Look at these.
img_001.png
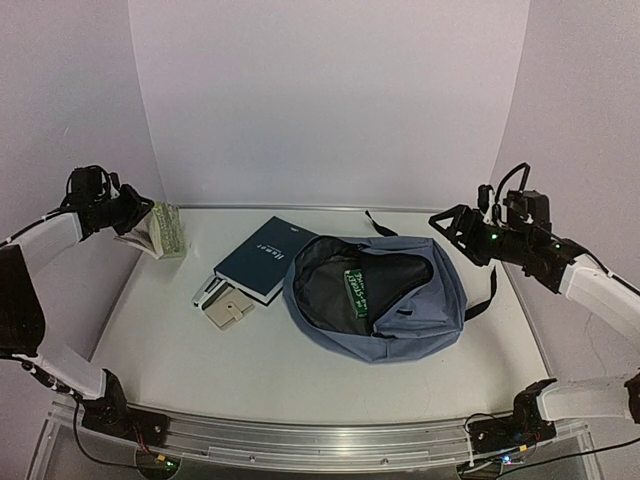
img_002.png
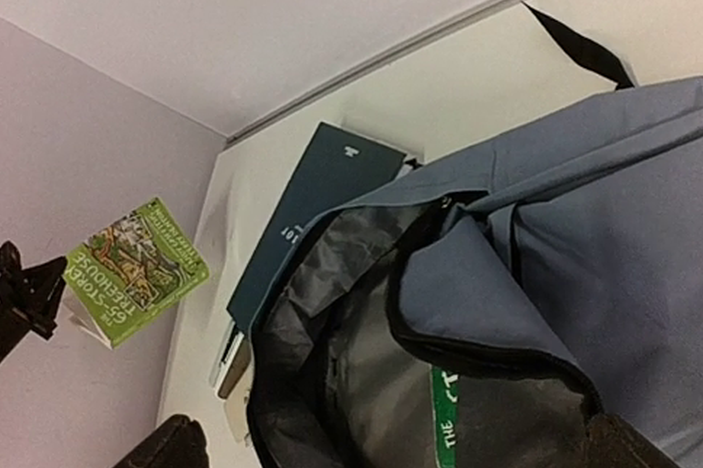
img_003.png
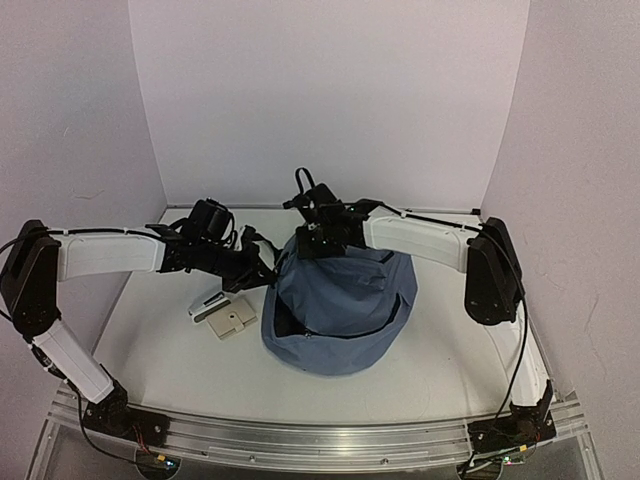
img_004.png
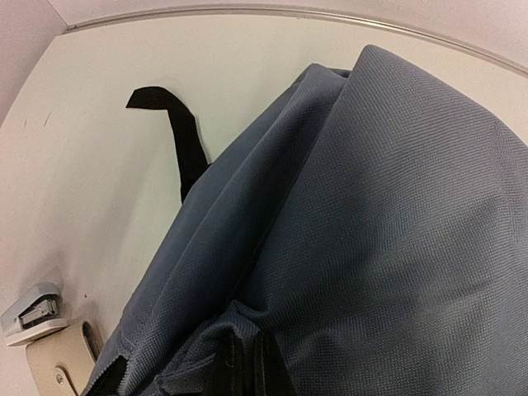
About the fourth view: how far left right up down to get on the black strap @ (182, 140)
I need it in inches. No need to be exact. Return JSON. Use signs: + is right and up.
{"right_in": -3, "up_in": 1}
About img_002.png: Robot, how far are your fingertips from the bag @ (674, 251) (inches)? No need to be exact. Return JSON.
{"value_in": 8}
